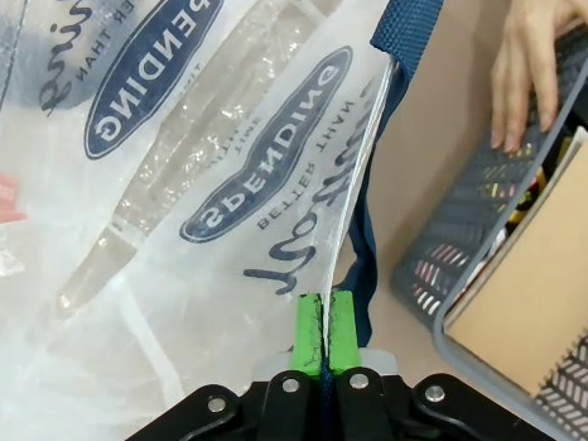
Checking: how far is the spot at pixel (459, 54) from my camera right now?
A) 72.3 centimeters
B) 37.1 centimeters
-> B
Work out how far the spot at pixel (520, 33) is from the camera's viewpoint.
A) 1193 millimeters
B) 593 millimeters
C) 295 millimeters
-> C
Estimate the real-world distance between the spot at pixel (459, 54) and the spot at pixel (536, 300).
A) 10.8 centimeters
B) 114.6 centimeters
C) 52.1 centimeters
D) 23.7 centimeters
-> D
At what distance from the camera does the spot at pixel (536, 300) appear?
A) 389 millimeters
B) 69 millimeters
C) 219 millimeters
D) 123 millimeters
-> A
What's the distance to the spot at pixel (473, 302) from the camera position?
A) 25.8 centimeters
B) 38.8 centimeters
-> B
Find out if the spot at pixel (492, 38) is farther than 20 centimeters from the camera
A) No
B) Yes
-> B
